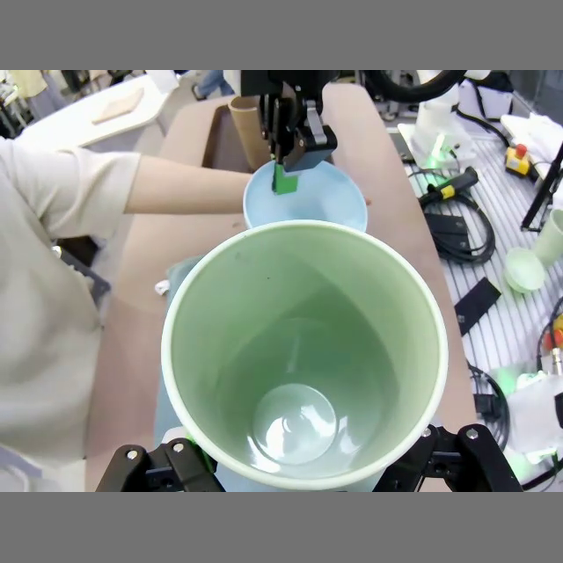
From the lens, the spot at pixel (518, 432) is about 41 cm away.
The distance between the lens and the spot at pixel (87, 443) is 41 cm.
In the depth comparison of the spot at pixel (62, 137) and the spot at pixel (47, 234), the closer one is the spot at pixel (47, 234).
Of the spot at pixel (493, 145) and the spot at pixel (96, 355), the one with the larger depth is the spot at pixel (493, 145).
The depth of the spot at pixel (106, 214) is 39 cm.
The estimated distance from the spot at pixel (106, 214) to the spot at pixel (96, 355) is 25 cm.
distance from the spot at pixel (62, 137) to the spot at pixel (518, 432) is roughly 174 cm
